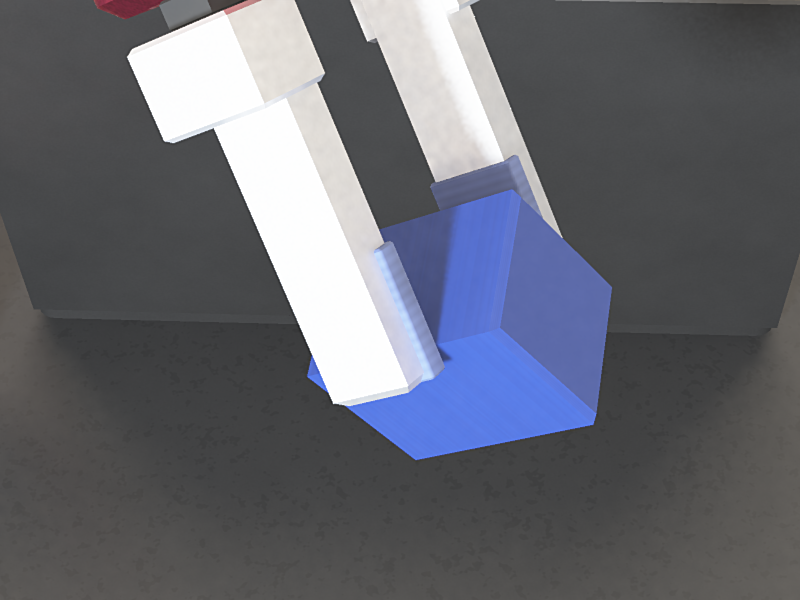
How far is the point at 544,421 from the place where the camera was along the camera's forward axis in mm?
362

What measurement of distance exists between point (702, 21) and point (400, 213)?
0.167m

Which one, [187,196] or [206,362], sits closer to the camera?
[187,196]

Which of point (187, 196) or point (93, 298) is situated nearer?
point (187, 196)

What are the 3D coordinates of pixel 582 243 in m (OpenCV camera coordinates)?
(0.080, -0.025, 0.756)

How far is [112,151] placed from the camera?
715 mm

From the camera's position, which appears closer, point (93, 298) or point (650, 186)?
point (650, 186)

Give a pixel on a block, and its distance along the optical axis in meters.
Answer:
(495,330), 0.337 meters

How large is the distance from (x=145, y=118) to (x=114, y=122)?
0.044ft

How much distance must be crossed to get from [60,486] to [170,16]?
1.506ft

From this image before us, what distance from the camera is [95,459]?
29.96 inches

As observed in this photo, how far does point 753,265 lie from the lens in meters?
0.764

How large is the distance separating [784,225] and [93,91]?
295 mm

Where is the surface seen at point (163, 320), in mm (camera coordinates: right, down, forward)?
(-112, 10, 820)

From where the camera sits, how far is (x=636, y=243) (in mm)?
754

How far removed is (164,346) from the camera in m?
0.811

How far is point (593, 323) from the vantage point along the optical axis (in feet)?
1.200

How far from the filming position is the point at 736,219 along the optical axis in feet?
2.417
